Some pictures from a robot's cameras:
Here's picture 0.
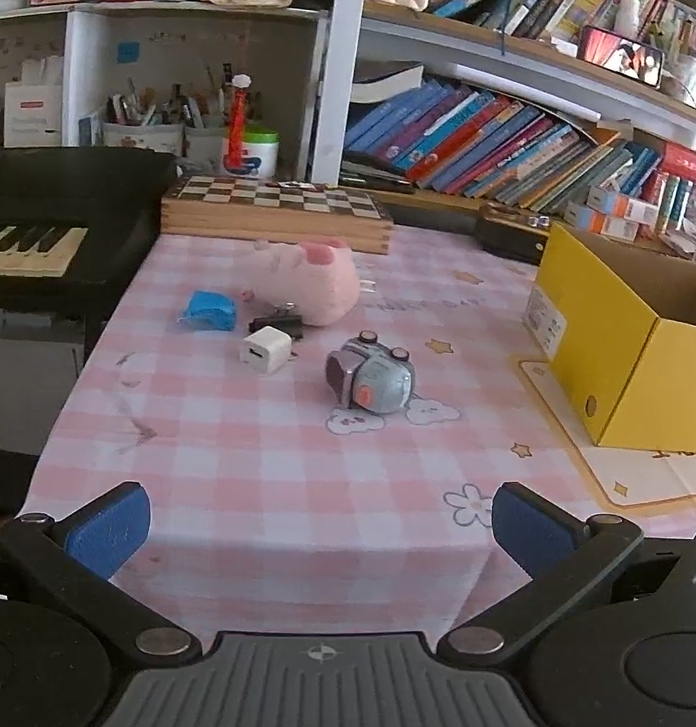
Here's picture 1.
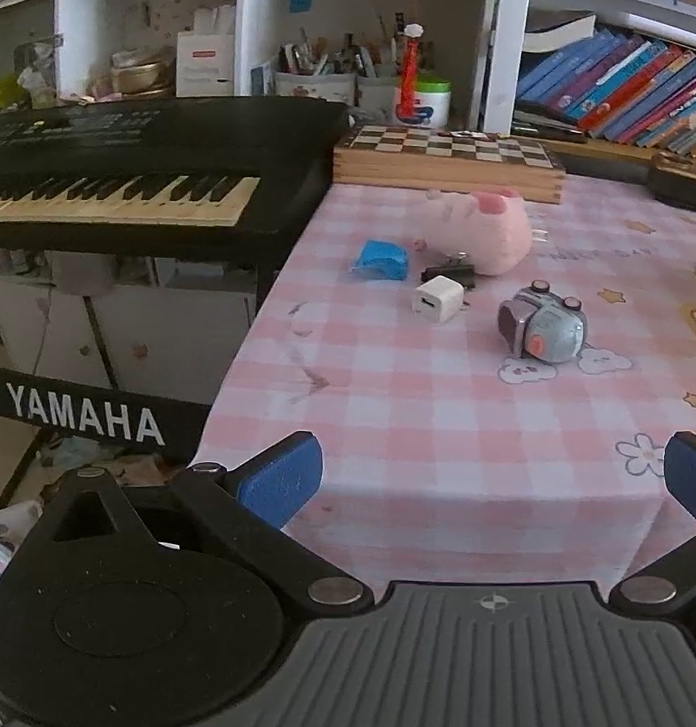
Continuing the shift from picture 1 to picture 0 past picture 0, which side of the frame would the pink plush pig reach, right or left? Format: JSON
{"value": "left"}
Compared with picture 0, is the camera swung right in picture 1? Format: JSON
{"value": "no"}
